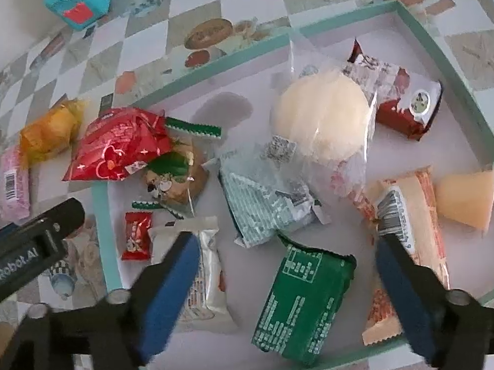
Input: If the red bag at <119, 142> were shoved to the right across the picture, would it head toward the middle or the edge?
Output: the middle
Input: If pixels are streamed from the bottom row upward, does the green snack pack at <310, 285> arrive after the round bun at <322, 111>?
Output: no
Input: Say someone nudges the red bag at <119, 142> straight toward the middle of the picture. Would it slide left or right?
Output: right
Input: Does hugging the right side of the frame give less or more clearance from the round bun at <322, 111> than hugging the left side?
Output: less
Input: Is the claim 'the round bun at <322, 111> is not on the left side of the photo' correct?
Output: yes
